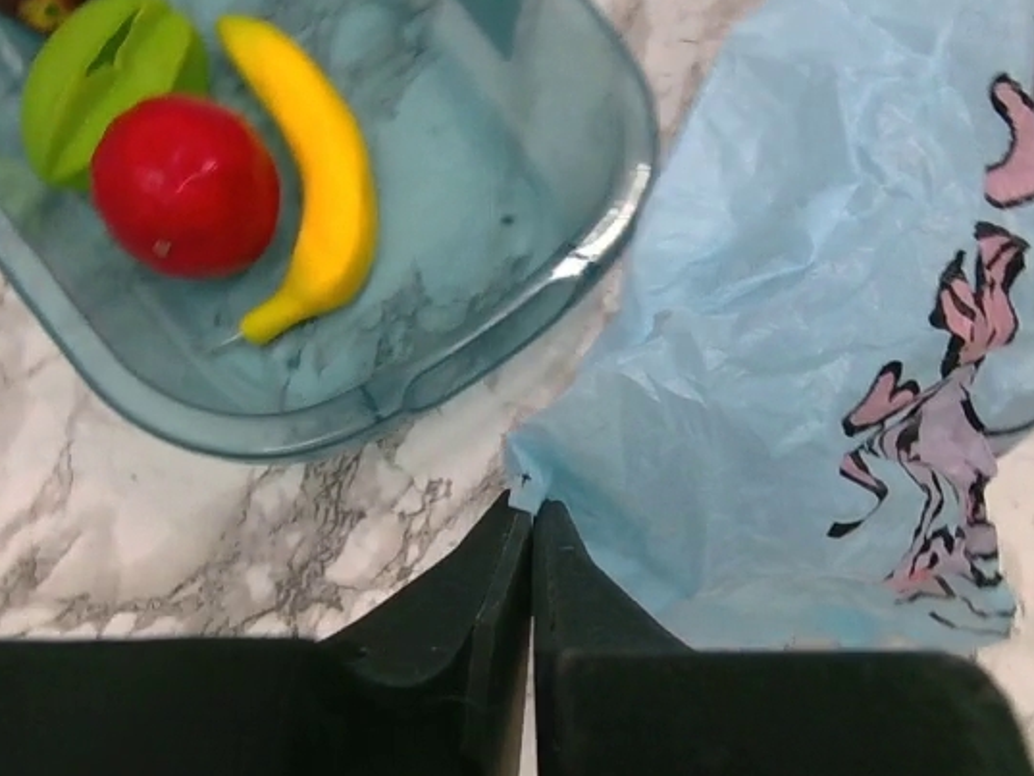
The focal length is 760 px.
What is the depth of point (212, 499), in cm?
34.0
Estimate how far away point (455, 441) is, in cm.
36.1
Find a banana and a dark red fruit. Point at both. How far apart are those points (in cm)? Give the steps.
Banana: at (336, 241), depth ≈ 33.5 cm
Dark red fruit: at (181, 170), depth ≈ 29.3 cm
Gap in the image plane ≈ 5.2 cm
Depth gap = 33.5 - 29.3 = 4.2 cm
Total distance = sqrt(gap in the image plane^2 + depth gap^2) = sqrt(5.2^2 + 4.2^2) = 6.7 cm
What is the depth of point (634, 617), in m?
0.087
